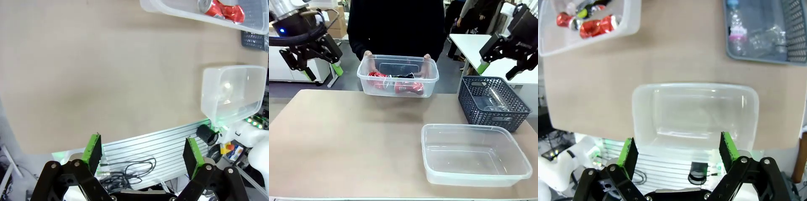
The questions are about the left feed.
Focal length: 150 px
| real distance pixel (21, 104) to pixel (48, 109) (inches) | 3.7 |
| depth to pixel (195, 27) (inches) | 16.9 |
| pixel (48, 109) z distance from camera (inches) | 15.8 |
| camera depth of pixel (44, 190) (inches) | 2.7 |
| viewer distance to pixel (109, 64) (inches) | 16.0 |
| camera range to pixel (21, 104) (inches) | 14.6 |
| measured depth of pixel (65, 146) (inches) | 17.8 |
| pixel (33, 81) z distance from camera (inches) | 14.2 |
